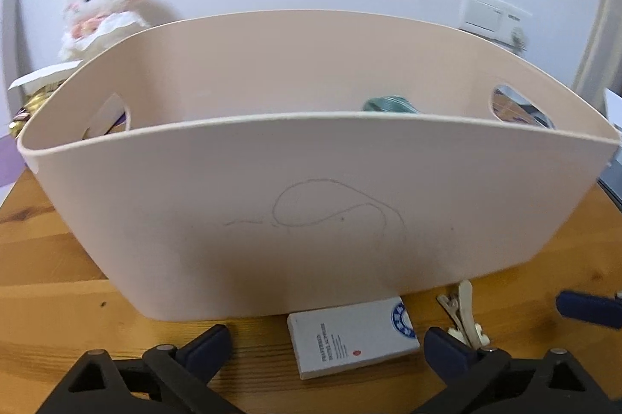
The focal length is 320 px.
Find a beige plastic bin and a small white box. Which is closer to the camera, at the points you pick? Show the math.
Beige plastic bin: at (247, 191), depth: about 7.9 cm
Small white box: at (345, 337), depth: about 14.3 cm
Compare the depths: 7.9 < 14.3
Answer: beige plastic bin
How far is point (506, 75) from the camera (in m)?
0.198
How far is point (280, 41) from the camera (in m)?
0.205
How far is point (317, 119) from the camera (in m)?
0.065
